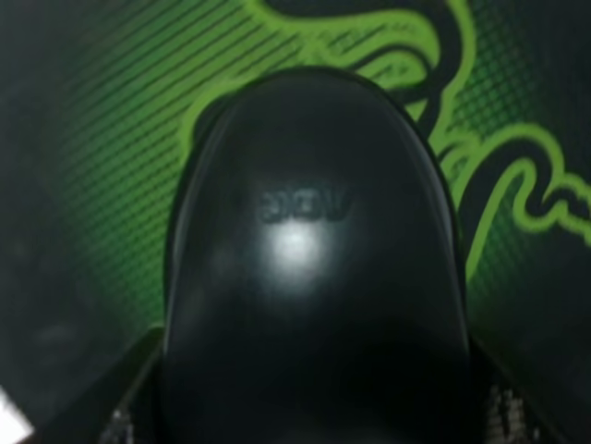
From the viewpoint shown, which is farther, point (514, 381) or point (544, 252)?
point (544, 252)

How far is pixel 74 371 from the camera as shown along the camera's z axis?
0.096 metres

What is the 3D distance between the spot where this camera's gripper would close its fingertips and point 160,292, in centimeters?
7.9

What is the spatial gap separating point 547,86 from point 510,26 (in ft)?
0.070

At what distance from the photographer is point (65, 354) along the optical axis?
18.7cm

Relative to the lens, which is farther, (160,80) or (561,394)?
(160,80)

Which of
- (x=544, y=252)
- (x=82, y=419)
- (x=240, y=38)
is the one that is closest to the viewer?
(x=82, y=419)

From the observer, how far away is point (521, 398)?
0.099 meters

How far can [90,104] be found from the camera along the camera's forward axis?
0.541 ft

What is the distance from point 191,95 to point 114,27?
2.8cm

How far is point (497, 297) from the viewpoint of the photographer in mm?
186

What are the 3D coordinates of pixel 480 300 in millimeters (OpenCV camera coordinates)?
(62, 25, 186)

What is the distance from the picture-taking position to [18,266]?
0.178 metres

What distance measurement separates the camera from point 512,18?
16.4cm

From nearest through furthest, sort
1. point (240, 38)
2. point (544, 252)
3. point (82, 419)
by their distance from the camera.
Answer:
point (82, 419), point (240, 38), point (544, 252)

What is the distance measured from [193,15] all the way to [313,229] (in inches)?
3.68

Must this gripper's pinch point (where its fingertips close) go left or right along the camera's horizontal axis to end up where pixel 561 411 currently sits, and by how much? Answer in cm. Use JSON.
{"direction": "right", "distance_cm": 4.2}

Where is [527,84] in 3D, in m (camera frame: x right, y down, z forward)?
(0.070, -0.042, 0.169)

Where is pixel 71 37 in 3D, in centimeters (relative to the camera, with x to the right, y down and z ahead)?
(-6.3, -5.3, 16.0)

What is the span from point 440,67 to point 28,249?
0.454ft

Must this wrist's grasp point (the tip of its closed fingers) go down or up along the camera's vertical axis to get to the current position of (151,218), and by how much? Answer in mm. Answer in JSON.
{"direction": "up", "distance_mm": 33}

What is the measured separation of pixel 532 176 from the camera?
176mm

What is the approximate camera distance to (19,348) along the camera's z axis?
18.6 centimetres

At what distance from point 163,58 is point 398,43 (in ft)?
0.224

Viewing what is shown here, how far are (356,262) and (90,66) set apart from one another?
4.32 inches

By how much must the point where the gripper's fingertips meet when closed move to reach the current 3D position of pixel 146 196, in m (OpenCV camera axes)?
(-0.050, -0.040, 0.053)

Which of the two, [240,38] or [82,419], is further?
[240,38]
